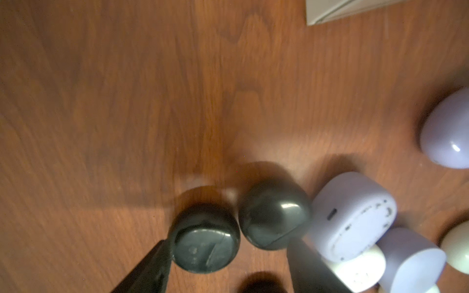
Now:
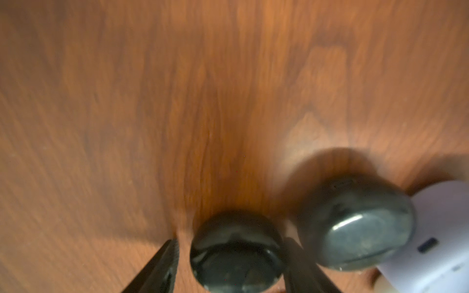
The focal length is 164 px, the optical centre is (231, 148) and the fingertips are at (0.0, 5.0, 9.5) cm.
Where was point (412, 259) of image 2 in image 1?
[324, 225]
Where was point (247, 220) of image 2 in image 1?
[211, 209]
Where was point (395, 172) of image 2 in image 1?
[311, 168]
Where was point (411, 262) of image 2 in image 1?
[323, 227]
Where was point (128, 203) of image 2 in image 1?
[117, 205]
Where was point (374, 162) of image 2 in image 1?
[294, 162]
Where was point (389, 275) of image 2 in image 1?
[313, 239]
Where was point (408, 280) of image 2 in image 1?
[323, 241]
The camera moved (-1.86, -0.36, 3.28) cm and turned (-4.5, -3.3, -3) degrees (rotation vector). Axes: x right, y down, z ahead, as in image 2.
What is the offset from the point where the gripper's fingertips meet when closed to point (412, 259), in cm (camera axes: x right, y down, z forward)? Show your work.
Match in image 1: (324, 225)
Lens distortion: small
Without the rotation = (324, 225) rotated by (4.5, 3.3, 3) degrees = (330, 217)
Parallax in x = 330 − 412 = -82 px
Pixels from centre = 330 − 231 = 99 px
Depth = (focal length × move right − pixels from centre × move ahead) / parallax = (164 × (-1.86) − 99 × 3.28) / (-82) = (-305.04 − 324.72) / (-82) = -629.76 / (-82) = 7.7 cm
Right of the camera ≈ 8.5 cm
Down from the camera ≈ 4.9 cm
Offset = (right, down, depth) − fingertips = (8.5, 4.9, 7.7) − (0.0, 5.0, 9.5) = (8.5, -0.1, -1.8) cm
Would closing now pinch that exact spot? no
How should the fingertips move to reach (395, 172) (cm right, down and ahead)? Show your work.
Match in image 1: (311, 168)
Lens distortion: small
Without the rotation = (311, 168) rotated by (4.5, 3.3, 3) degrees = (322, 160)
Parallax in x = 322 − 395 = -73 px
Pixels from centre = 322 − 231 = 91 px
Depth = (focal length × move right − pixels from centre × move ahead) / parallax = (164 × (-1.86) − 91 × 3.28) / (-73) = (-305.04 − 298.48) / (-73) = -603.52 / (-73) = 8.3 cm
Right of the camera = (x − centre x) × depth / focal length = (395 − 231) × 8.3 / 164 = 8.3 cm
Down from the camera = (y − centre y) × depth / focal length = (172 − 148) × 8.3 / 164 = 1.2 cm
Offset = (right, down, depth) − fingertips = (8.3, 1.2, 8.3) − (0.0, 5.0, 9.5) = (8.3, -3.8, -1.2) cm
Would closing now pinch that exact spot? no
